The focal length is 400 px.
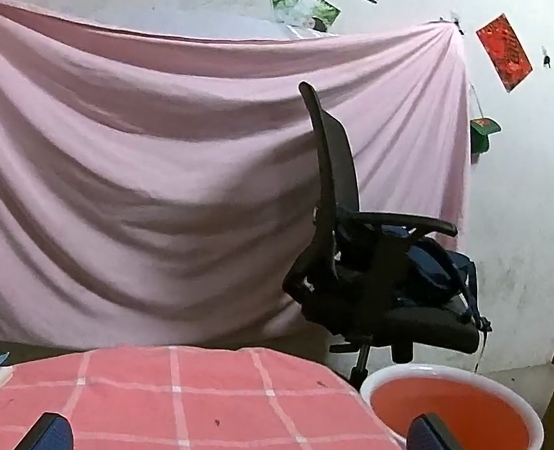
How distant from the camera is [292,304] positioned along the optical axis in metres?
1.230

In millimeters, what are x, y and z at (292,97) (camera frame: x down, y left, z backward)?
(-394, -53, -1172)

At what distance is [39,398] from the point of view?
305mm

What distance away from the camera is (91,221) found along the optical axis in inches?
39.55

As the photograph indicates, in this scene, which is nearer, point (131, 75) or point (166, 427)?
point (166, 427)

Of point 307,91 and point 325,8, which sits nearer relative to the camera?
point 307,91

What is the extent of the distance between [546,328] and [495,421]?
1874 millimetres

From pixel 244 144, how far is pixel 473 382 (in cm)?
87.9

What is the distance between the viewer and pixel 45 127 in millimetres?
922

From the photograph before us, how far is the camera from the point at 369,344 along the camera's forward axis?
778 mm

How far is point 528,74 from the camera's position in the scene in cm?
161.3

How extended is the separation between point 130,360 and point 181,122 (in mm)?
813

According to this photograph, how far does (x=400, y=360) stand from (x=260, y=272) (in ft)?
1.600

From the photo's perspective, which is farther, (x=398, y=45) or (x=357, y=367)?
(x=398, y=45)

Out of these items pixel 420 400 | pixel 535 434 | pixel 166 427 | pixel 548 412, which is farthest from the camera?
pixel 548 412

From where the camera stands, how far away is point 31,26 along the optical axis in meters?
0.882

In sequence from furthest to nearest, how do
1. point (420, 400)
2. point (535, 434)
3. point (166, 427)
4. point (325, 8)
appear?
point (325, 8), point (420, 400), point (535, 434), point (166, 427)

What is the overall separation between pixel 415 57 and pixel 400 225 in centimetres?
92.2

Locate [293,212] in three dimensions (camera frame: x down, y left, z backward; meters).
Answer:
(-0.039, -0.049, -1.214)

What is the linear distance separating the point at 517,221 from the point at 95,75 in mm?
1805

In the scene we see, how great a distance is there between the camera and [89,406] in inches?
12.09

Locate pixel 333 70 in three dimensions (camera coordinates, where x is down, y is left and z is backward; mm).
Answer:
(-516, -193, -1238)

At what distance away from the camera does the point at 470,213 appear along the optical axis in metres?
1.532
